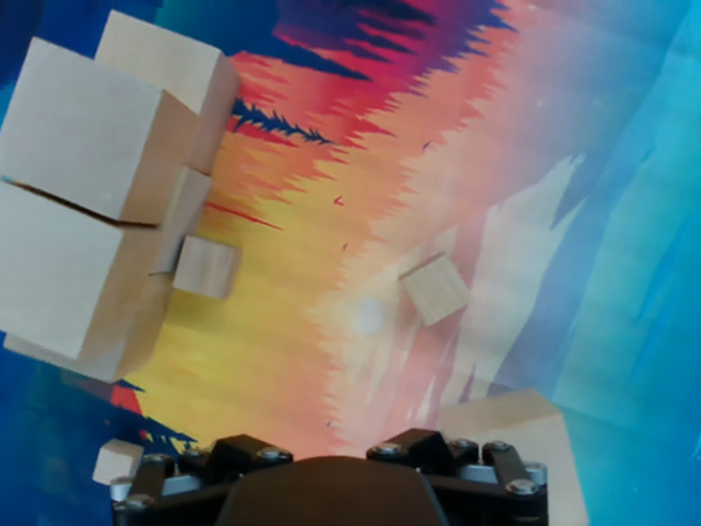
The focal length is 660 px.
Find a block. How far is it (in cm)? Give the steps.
Position in the image: (97, 138)
Edges: (10, 103), (178, 170)
Apparent size = √((178 − 10)² + (170 − 103)²) = 181 px
Physical size ≈ 7.8 cm
Depth = focal length × physical size / apparent size = 660 × 7.8 / 181 = 28.4 cm
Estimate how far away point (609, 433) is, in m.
0.396
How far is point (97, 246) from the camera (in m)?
0.278
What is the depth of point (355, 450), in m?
0.400
